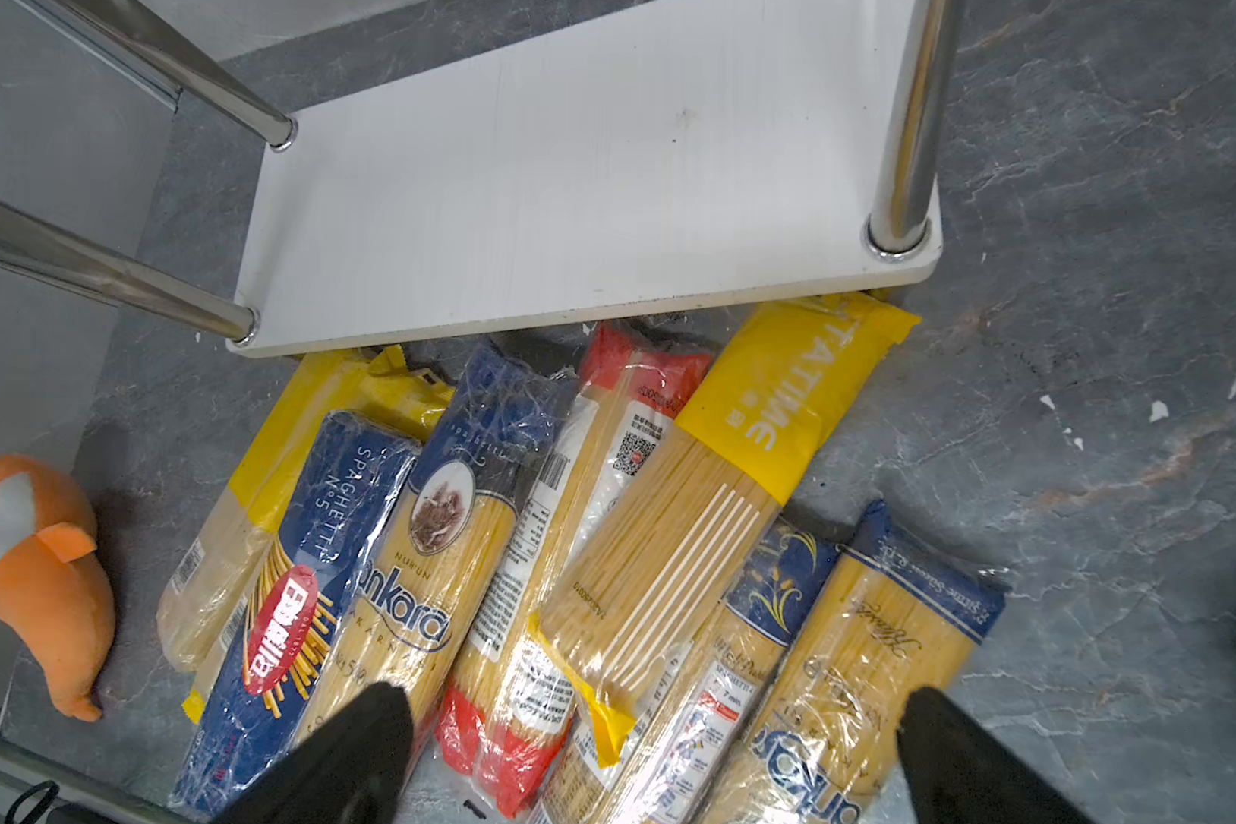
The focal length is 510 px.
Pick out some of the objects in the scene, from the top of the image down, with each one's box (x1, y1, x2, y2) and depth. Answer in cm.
1. yellow spaghetti package: [531, 293, 919, 766], 26.5 cm
2. red spaghetti package: [437, 322, 711, 818], 30.6 cm
3. yellow spaghetti package: [296, 341, 577, 745], 31.0 cm
4. yellow spaghetti package: [156, 346, 452, 673], 39.3 cm
5. blue spaghetti package: [169, 411, 421, 818], 34.6 cm
6. yellow spaghetti package: [182, 595, 247, 725], 38.5 cm

